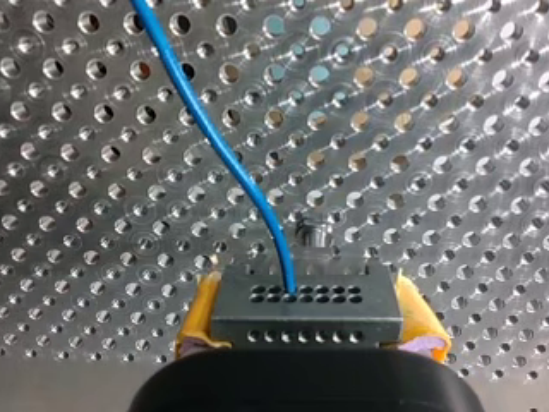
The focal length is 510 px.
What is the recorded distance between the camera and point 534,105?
22.9cm

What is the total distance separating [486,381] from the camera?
30.2 centimetres

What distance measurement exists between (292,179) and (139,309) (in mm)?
121

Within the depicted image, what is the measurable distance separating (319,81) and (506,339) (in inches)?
7.10

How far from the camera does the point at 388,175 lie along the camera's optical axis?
0.250 metres

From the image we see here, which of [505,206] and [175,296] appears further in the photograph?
[175,296]

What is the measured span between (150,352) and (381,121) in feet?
0.637

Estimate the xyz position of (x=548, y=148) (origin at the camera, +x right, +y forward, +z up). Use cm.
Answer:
(12.7, 23.7, 2.7)

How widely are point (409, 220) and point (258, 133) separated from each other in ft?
0.291

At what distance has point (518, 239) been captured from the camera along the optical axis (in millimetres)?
259

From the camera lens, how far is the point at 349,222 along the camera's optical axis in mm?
264

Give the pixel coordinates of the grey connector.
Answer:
(306, 301)

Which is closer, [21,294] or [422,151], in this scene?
[422,151]

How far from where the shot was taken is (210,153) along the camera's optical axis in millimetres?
254

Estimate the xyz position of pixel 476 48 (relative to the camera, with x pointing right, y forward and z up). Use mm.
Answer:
(87, 221, 67)

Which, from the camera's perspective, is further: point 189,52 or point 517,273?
point 517,273

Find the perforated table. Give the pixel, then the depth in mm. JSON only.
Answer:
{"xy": [489, 172], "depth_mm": 245}

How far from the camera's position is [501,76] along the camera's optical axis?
225mm

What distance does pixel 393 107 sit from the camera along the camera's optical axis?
0.235 metres
